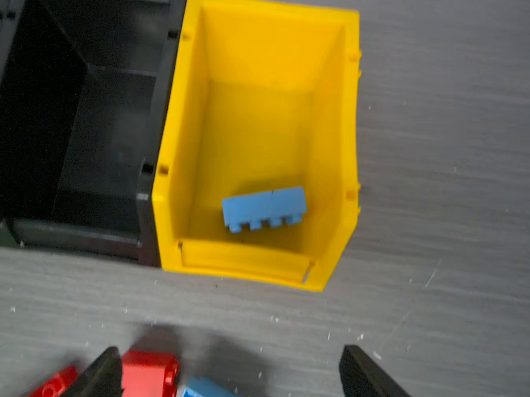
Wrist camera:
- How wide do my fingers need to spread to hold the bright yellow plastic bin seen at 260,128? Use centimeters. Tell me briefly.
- About 11.8 cm, judging by the image.
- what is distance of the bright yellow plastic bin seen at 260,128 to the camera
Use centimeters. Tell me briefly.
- 24.9 cm.
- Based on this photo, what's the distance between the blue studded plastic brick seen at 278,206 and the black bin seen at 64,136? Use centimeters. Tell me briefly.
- Roughly 19.7 cm.
